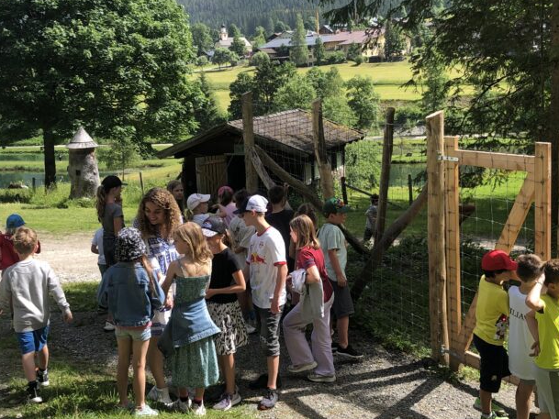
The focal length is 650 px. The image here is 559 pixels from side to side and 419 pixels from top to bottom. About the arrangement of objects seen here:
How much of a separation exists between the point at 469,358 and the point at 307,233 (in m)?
2.06

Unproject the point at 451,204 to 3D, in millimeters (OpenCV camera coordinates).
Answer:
(1740, -46, 6552)

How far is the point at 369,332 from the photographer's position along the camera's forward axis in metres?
8.05

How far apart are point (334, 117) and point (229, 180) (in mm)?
41957

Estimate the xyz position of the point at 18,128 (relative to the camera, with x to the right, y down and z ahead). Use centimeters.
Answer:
(-1019, -316, 2598)

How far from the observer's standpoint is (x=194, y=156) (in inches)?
839

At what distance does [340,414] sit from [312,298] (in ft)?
3.73

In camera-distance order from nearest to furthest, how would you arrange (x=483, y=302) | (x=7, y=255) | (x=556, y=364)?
1. (x=556, y=364)
2. (x=483, y=302)
3. (x=7, y=255)

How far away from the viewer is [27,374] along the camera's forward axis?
5938 mm

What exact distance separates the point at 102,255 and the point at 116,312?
2857mm

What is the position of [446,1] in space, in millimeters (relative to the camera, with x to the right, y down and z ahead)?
(2890, -3599, 11178)

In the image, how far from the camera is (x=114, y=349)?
25.1 ft

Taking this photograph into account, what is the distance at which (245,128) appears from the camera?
948 cm

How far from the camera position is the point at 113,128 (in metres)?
26.3

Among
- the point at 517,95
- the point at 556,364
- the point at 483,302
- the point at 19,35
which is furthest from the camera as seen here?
the point at 19,35

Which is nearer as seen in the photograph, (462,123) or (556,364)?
(556,364)

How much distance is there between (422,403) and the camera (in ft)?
20.2

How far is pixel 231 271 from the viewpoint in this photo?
225 inches

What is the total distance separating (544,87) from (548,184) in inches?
242

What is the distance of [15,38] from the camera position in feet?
78.8

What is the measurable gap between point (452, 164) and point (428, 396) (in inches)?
90.4

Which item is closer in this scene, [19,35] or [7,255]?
[7,255]

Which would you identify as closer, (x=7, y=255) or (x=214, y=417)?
(x=214, y=417)
